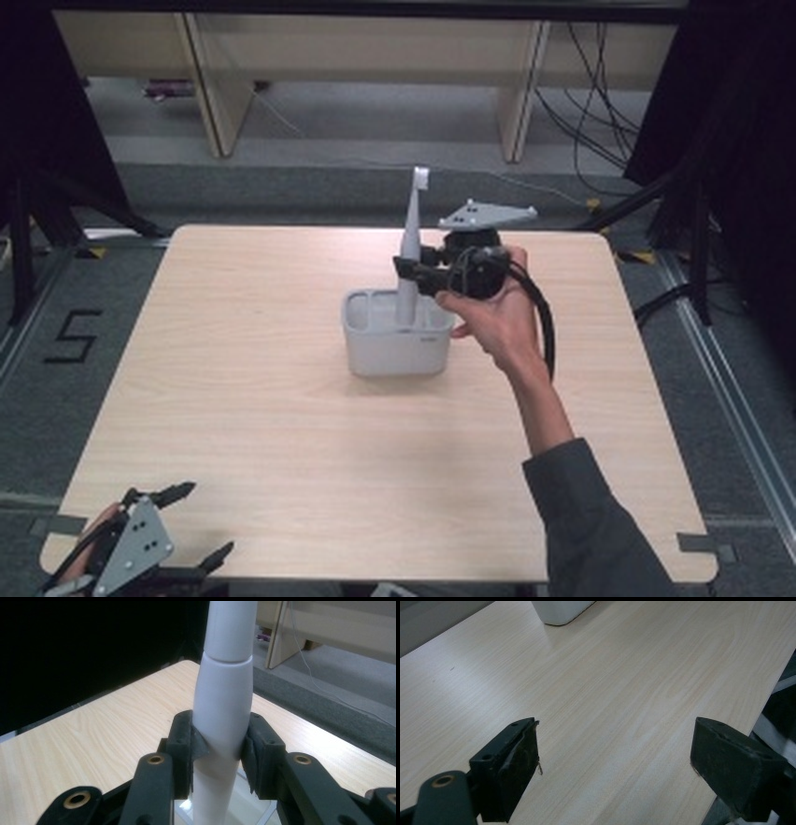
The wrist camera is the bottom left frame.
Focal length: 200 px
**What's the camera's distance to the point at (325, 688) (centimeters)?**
169.9 cm

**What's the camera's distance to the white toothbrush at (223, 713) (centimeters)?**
8.3 cm

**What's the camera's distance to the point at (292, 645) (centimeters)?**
198.0 cm

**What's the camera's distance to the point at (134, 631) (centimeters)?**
73.8 cm

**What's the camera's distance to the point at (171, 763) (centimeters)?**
6.9 cm

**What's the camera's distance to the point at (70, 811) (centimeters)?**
5.4 cm

